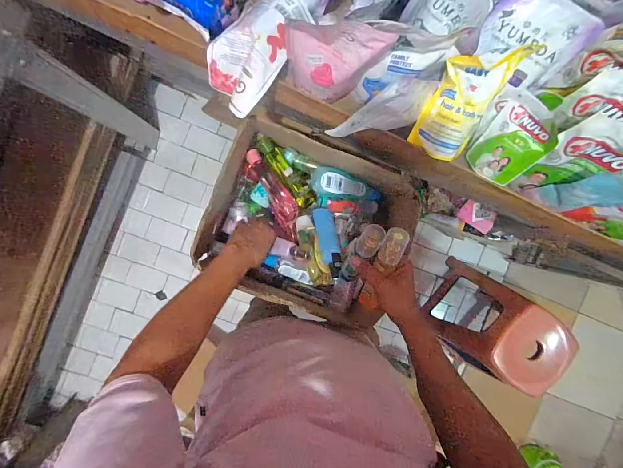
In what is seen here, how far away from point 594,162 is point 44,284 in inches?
52.64

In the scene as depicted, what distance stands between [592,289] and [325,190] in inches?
60.18

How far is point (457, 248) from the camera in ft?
4.600

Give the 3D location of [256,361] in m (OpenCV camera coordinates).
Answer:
(-0.082, 0.188, 0.489)

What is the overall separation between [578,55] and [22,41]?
90.2 cm

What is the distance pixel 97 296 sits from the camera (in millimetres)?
1278

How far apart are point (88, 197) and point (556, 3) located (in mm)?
1209

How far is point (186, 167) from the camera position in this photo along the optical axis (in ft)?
4.246

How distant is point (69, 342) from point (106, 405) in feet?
3.885

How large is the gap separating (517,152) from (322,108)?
316mm

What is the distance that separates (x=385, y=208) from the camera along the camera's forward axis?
2.418ft

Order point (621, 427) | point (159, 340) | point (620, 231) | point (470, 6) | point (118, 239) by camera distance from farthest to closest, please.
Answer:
point (621, 427), point (118, 239), point (620, 231), point (470, 6), point (159, 340)

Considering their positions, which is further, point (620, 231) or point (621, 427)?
point (621, 427)

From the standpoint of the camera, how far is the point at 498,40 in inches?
18.79

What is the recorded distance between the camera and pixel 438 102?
50.1 centimetres

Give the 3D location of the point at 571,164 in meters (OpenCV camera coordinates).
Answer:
(0.389, -0.104, 0.497)

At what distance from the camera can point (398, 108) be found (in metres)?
0.466

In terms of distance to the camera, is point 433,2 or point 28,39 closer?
point 433,2

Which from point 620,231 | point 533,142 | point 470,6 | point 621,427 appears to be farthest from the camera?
point 621,427

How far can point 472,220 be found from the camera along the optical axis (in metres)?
1.063

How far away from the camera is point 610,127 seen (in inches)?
16.94

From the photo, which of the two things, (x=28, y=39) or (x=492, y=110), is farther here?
(x=28, y=39)

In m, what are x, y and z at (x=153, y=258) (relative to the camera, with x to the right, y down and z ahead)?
(-0.631, 0.099, 1.328)
